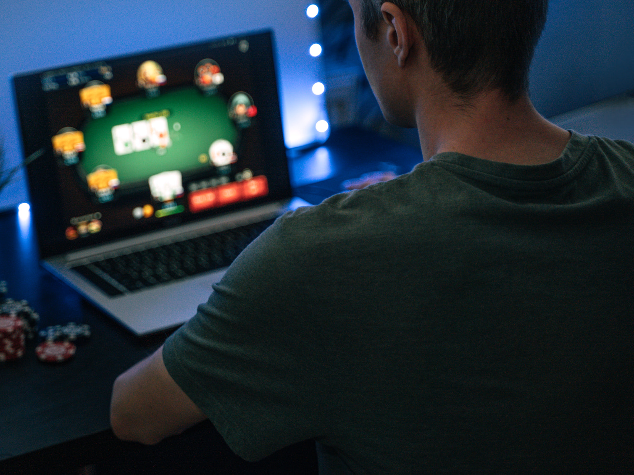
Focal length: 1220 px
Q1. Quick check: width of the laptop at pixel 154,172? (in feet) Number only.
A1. 1.3

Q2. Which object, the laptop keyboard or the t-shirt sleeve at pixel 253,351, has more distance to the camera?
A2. laptop keyboard

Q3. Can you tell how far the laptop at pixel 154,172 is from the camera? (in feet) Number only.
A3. 5.4

